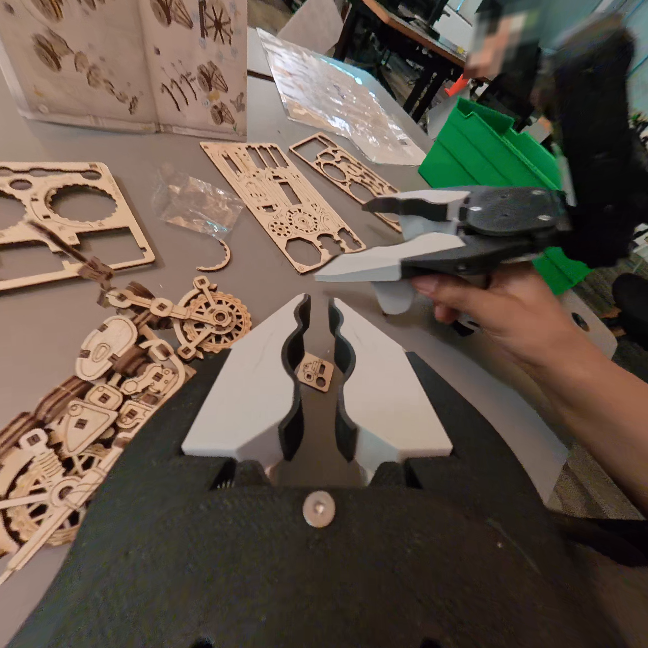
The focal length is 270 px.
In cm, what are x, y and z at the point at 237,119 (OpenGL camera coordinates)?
(-8.8, 20.8, -27.7)

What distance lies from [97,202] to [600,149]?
294mm

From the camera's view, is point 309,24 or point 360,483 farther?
point 309,24

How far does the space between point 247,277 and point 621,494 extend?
215.8 centimetres

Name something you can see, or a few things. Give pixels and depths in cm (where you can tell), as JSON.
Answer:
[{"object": "grey table", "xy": [456, 378]}, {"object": "small plate", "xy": [315, 372], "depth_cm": 18.6}]

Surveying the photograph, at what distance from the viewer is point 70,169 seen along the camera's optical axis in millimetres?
181

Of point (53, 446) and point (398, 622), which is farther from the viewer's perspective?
point (53, 446)

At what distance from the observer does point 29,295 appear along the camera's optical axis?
0.465ft

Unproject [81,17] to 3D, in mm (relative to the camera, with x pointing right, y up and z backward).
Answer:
(-160, 203, -180)

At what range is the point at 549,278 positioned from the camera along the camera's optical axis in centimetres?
36.2

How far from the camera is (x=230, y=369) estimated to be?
8.6 centimetres

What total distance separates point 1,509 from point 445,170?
0.534 metres

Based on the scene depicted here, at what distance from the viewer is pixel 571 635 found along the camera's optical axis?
38 mm

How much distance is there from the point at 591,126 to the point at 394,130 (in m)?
0.464

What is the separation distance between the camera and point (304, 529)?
4.8 cm

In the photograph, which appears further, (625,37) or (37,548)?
(625,37)

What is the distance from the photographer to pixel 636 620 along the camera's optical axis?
19.3 cm

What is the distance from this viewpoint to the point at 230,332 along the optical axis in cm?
14.4
